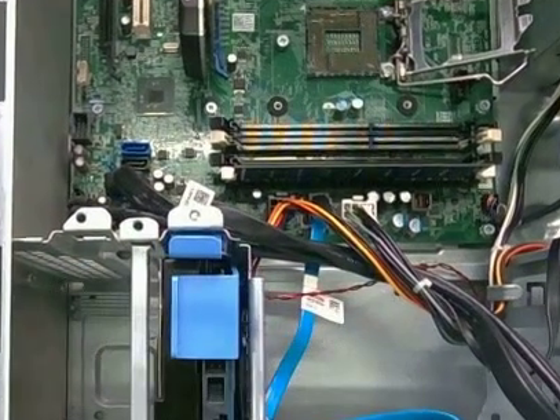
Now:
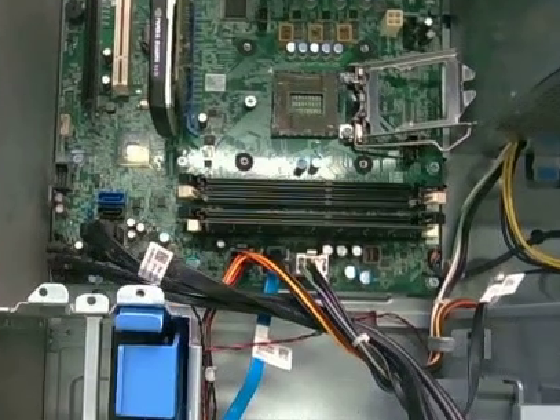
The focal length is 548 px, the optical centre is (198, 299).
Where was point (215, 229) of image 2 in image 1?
[251, 177]
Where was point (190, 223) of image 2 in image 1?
[224, 170]
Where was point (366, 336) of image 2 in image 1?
[428, 281]
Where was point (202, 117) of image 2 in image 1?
[232, 58]
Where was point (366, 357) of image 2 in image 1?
[430, 304]
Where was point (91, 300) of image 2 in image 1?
[138, 225]
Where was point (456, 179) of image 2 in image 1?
[507, 120]
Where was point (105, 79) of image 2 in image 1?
[124, 20]
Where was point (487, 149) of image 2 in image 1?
[542, 84]
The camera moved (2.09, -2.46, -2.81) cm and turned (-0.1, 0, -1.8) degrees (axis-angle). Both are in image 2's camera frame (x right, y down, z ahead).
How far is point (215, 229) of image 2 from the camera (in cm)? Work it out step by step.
In image 1: (251, 177)
Lens distortion: small
Without the rotation = (251, 177) rotated by (0.1, 0, 1.8) degrees = (255, 178)
Disparity in y = 178 - 229 = -51 px
Pixels from centre = 178 - 299 = -121 px
Depth = (focal length · move down - pixels from centre · move ahead) / disparity = (548 · (-2.46) - (-121) · (-2.81)) / (-51) = (-1348.08 - 340.01) / (-51) = -1688.09 / (-51) = 33.1 cm
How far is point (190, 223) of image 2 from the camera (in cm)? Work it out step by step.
In image 1: (224, 170)
Lens distortion: small
Without the rotation = (224, 170) rotated by (0.1, 0, 1.8) degrees = (228, 170)
Disparity in y = 170 - 223 = -53 px
Pixels from centre = 170 - 299 = -129 px
Depth = (focal length · move down - pixels from centre · move ahead) / disparity = (548 · (-2.46) - (-129) · (-2.81)) / (-53) = (-1348.08 - 362.49) / (-53) = -1710.57 / (-53) = 32.3 cm
